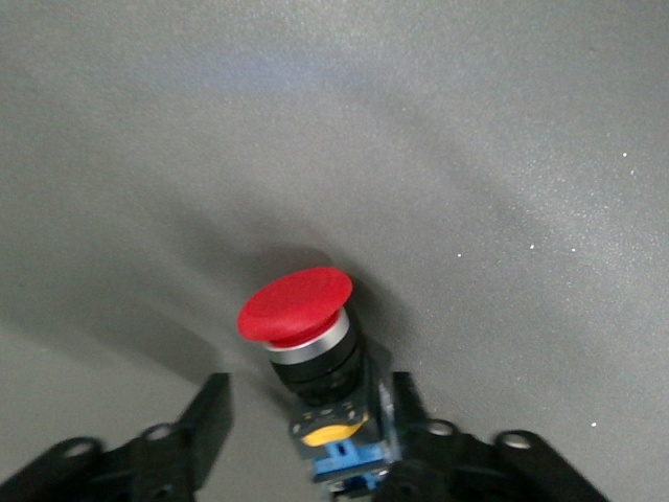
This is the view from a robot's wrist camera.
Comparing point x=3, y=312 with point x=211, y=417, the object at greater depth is point x=3, y=312.
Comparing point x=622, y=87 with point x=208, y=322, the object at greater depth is point x=208, y=322.
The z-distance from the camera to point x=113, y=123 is 0.133 metres.
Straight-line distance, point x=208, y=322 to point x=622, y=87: 0.160 metres.
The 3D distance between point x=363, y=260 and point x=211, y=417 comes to 0.074 metres.
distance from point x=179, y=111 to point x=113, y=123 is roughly 0.023 metres
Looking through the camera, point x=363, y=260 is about 0.144 metres away.
